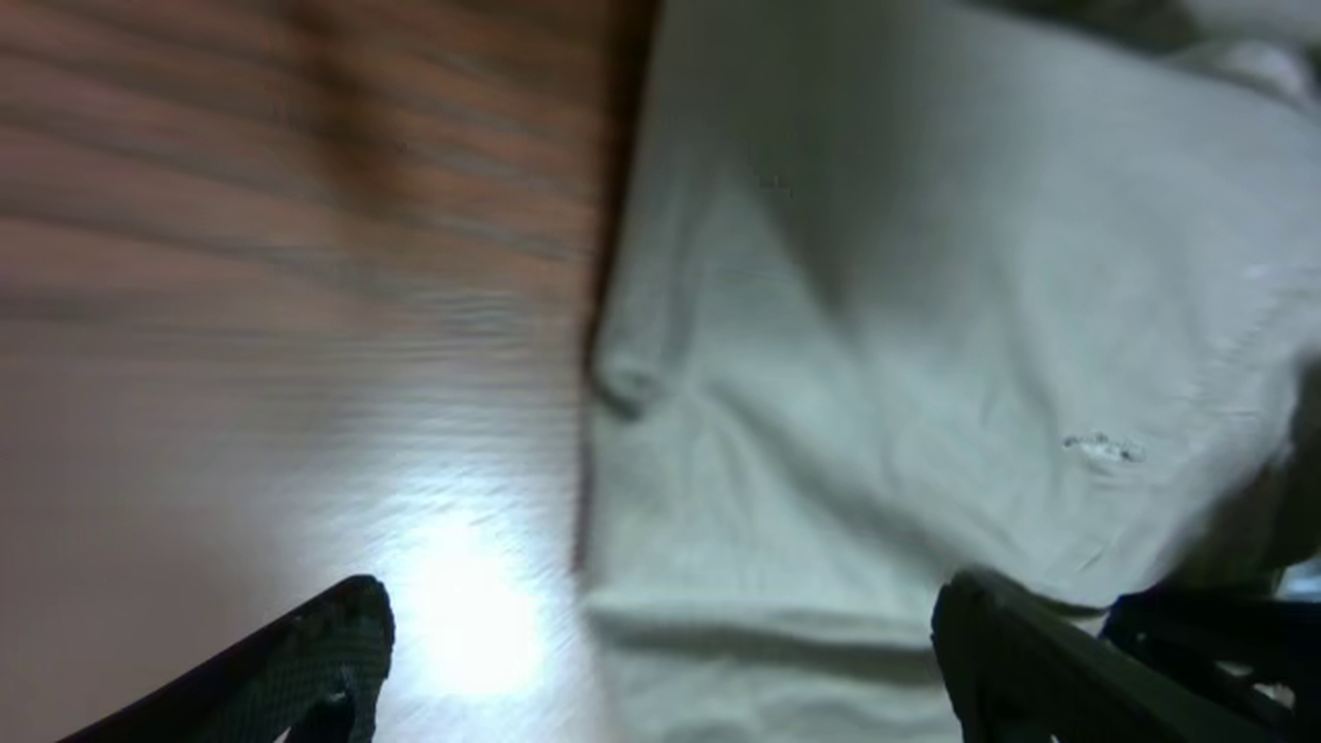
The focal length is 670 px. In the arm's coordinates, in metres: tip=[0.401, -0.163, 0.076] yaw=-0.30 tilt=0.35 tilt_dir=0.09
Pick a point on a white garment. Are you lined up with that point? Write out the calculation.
White garment: at (960, 337)
Where the gripper would land: (554, 402)
Error right in the image ≈ 0.123 m
Error up in the image ≈ 0.008 m
Image right, in the arm's axes = (cos(yaw), sin(yaw)) = (cos(-0.30), sin(-0.30)) = (0.955, -0.296)
Image up, in the arm's axes = (-sin(yaw), cos(yaw)) = (0.296, 0.955)
Move = error right * image right + error up * image up = 0.123 * (0.955, -0.296) + 0.008 * (0.296, 0.955) = (0.120, -0.029) m
Goal = tip + move = (0.401, -0.163) + (0.120, -0.029) = (0.521, -0.192) m
Length of the move = sqrt(0.120^2 + (-0.029)^2) = 0.123 m
Lined up (within 0.02 m)? 0.123 >= 0.02, so no
